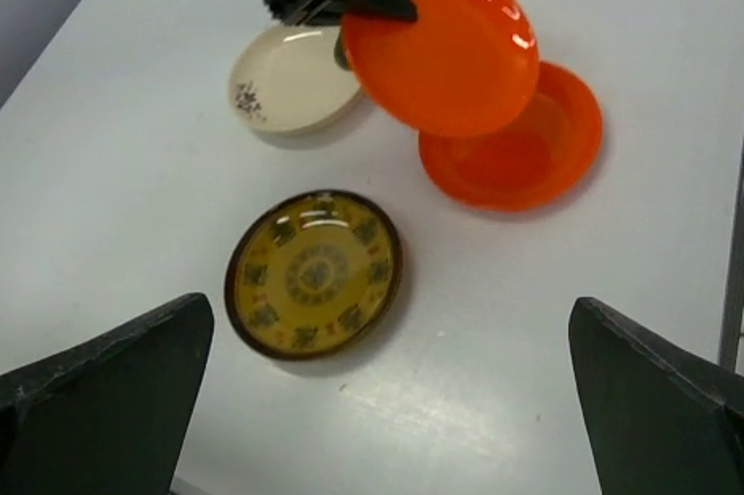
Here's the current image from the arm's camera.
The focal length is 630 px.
[request] 300 mm wide hole, the amber plate located at (313, 273) pass or not
[reply] Yes
[request] What's the camera depth reading for the amber plate located at (313, 273) (millimetres)? Digits only.
[reply] 511
